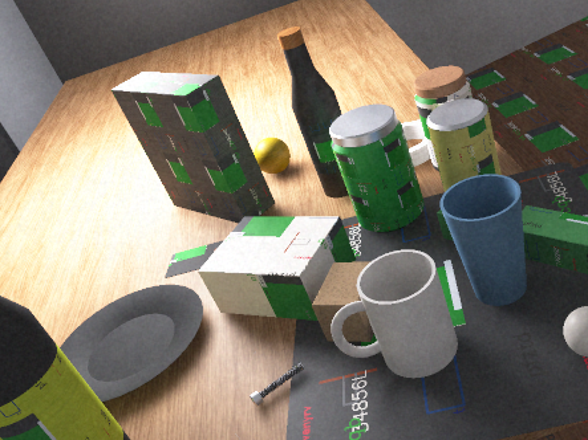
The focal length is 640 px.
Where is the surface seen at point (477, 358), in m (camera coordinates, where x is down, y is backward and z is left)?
(0.127, -0.569, -0.166)

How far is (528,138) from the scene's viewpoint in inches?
102.46

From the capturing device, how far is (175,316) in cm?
78.3

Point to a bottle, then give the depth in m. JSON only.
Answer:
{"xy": [313, 110], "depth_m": 0.820}

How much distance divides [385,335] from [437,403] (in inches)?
2.88

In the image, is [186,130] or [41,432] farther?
[186,130]

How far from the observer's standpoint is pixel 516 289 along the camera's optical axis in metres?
0.601

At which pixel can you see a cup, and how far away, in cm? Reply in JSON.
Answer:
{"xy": [490, 236], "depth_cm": 55.5}

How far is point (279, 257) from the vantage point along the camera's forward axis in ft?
2.292

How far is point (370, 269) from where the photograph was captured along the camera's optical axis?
0.585 m

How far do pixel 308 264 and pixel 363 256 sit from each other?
4.28 inches

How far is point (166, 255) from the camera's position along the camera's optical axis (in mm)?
924

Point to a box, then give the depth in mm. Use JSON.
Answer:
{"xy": [275, 265], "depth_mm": 689}

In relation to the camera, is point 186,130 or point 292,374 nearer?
point 292,374

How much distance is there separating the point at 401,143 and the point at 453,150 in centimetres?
6.2

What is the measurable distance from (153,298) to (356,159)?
12.17 inches

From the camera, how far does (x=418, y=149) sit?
87.7cm

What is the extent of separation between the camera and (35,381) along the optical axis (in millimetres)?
517

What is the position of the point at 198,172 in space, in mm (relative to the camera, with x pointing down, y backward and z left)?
(-66, -915, 130)

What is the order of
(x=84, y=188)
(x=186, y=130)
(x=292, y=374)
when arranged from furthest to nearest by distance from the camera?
(x=84, y=188), (x=186, y=130), (x=292, y=374)

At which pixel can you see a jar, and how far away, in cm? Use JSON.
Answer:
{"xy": [377, 167], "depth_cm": 72.5}
